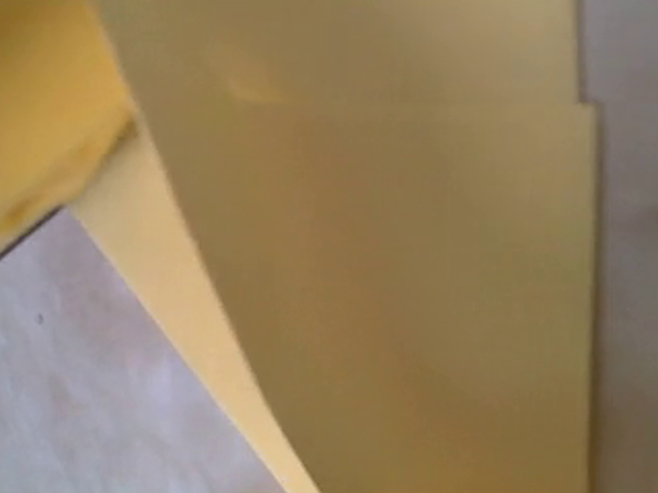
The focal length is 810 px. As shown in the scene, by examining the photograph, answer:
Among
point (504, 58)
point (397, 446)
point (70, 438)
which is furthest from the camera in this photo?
point (70, 438)

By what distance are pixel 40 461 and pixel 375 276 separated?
0.18m

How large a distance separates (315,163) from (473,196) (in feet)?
0.10

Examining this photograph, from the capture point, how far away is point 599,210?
8.9 cm

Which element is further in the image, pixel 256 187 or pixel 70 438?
pixel 70 438

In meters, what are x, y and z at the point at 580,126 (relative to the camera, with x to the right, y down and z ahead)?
(0.028, -0.013, 0.089)

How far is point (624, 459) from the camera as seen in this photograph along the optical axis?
9.2 cm

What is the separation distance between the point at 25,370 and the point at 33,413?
0.01 metres

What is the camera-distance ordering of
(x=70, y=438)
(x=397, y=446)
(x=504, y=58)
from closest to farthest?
(x=504, y=58) < (x=397, y=446) < (x=70, y=438)

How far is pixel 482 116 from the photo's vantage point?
0.324 ft

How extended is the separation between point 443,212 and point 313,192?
0.03 metres

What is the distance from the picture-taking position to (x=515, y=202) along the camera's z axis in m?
0.10

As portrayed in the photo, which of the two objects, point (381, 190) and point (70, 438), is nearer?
point (381, 190)

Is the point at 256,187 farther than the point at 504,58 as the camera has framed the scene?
Yes

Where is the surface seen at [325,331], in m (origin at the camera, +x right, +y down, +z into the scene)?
(0.000, 0.013, 0.127)

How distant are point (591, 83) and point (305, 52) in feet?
0.15

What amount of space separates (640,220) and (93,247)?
0.14 meters

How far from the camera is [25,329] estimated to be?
0.792 feet

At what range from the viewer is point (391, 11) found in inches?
4.20

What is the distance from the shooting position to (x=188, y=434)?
17.3 centimetres

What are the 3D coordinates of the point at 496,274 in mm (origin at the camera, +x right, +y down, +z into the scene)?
(21, 3, 102)

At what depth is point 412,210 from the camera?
0.363ft

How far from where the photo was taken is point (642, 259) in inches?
3.39
